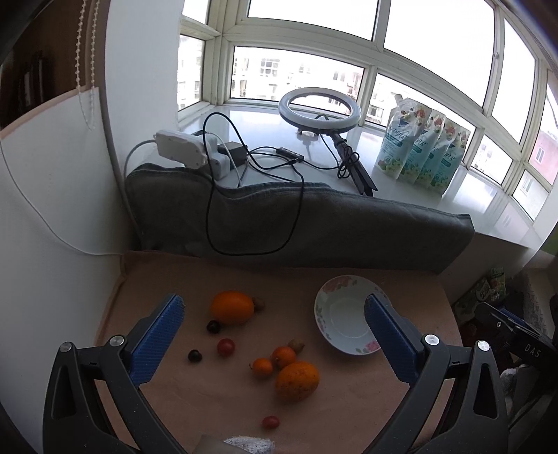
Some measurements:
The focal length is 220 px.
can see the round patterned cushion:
0.
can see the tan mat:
1.
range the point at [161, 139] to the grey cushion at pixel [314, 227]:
28.1 cm.
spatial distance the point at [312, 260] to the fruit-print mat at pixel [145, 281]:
Not in this picture.
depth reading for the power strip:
27.1 cm.
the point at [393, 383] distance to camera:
25.2 cm.
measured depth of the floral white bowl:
34.9 cm.
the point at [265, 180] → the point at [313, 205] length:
7.9 cm.
